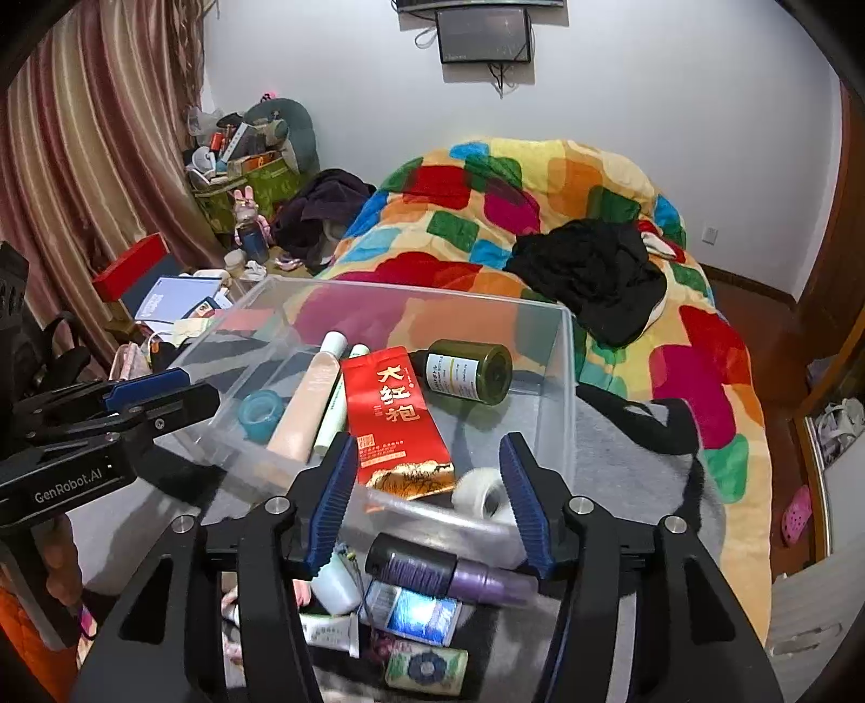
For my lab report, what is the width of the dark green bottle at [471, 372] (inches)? 1.5 inches
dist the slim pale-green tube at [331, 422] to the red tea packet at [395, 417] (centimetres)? 4.5 centimetres
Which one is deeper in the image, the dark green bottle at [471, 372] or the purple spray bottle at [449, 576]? the dark green bottle
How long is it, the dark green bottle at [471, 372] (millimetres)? 75 millimetres
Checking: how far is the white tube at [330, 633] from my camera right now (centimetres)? 12.2 centimetres
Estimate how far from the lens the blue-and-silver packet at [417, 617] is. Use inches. 5.2 inches
